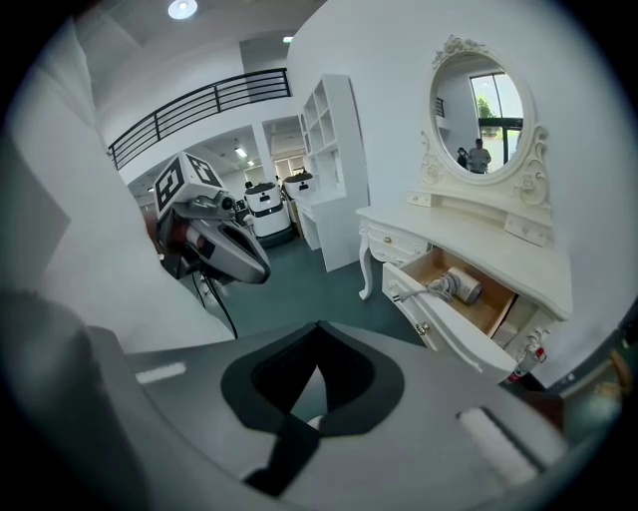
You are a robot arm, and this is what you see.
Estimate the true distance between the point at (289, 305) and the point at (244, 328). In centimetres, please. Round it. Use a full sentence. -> The actual distance between the point at (289, 305) and the point at (244, 328) is close to 47 centimetres.
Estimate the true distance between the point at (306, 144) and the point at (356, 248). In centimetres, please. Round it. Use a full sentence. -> The actual distance between the point at (306, 144) and the point at (356, 248) is close to 163 centimetres.
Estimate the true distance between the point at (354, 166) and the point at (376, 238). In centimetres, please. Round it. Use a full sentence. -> The actual distance between the point at (354, 166) and the point at (376, 238) is close to 89 centimetres.
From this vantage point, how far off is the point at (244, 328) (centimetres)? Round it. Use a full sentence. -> The estimated depth of the point at (244, 328) from the camera is 121 centimetres.
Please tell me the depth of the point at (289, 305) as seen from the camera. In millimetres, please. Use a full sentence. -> The point at (289, 305) is at a depth of 1372 millimetres.
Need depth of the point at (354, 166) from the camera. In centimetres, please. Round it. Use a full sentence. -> The point at (354, 166) appears at a camera distance of 128 centimetres.
